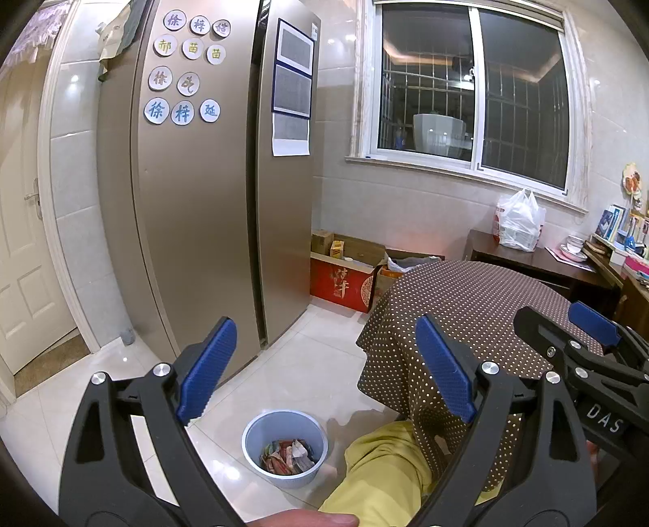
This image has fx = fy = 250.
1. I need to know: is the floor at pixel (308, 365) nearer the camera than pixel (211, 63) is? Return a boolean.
False
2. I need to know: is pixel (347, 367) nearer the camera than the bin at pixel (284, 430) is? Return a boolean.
False
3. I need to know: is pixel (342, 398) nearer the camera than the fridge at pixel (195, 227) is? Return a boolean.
False
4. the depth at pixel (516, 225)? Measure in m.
That's 0.974 m.
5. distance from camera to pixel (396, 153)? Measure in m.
Approximately 1.491 m.
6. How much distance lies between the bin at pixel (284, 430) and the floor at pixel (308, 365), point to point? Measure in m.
Best guess: 0.484 m.
